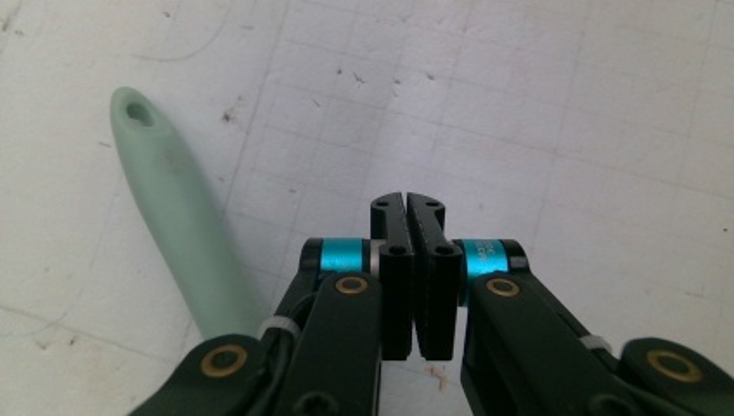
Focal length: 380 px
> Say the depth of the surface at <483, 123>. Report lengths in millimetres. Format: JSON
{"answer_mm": 155}
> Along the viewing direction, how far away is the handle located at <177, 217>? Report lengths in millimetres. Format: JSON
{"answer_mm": 140}
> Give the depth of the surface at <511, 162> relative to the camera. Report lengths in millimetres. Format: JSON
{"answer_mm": 152}
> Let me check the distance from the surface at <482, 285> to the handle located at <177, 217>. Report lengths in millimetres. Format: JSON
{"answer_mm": 118}
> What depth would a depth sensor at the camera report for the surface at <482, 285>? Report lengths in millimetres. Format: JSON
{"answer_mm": 67}
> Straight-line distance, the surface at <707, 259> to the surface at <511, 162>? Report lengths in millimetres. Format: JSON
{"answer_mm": 82}
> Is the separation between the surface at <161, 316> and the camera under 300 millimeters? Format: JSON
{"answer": true}
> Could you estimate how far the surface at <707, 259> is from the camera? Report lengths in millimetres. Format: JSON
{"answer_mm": 143}
